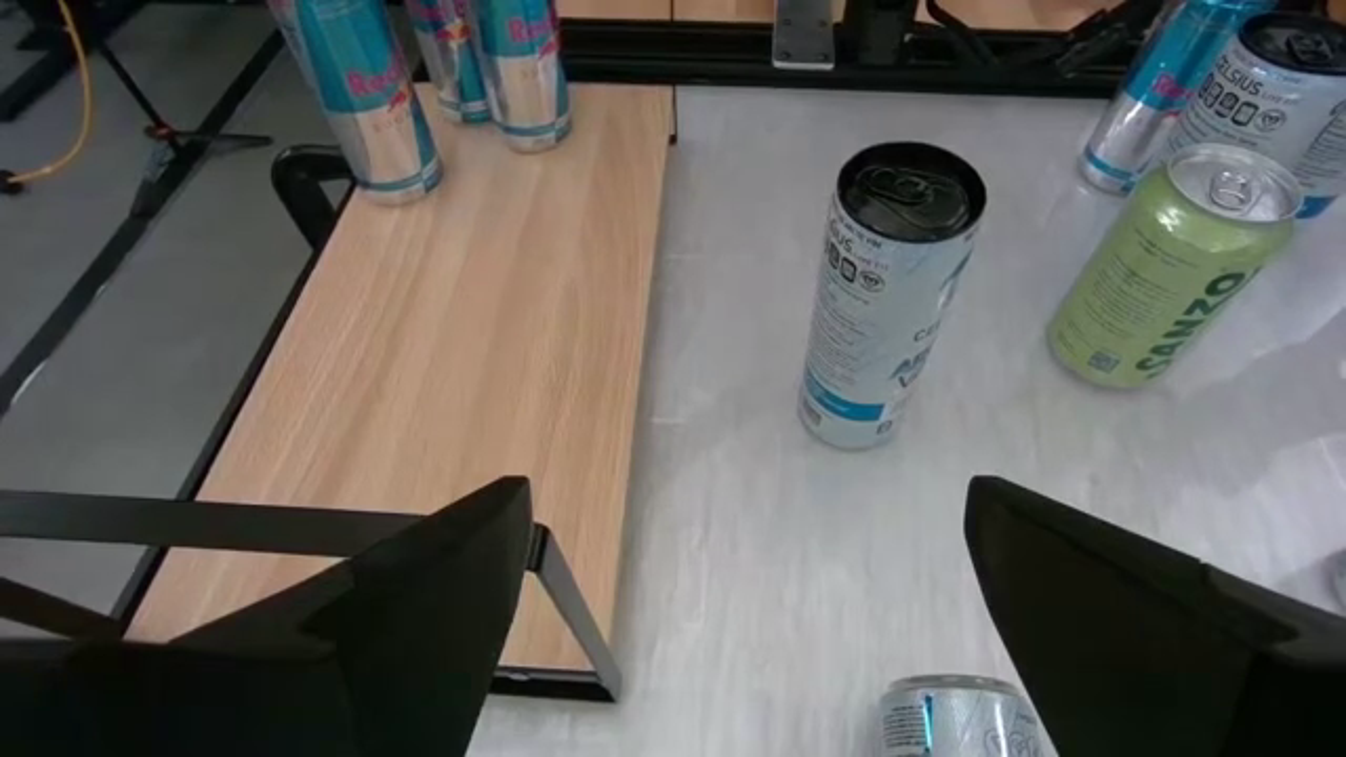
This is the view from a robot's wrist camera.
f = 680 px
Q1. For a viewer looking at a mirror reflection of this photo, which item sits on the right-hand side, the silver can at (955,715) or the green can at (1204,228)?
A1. the silver can

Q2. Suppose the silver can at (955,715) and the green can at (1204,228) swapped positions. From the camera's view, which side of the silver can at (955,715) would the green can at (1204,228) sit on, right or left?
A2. left

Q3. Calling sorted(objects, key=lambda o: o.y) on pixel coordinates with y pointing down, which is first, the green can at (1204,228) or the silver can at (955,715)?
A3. the green can

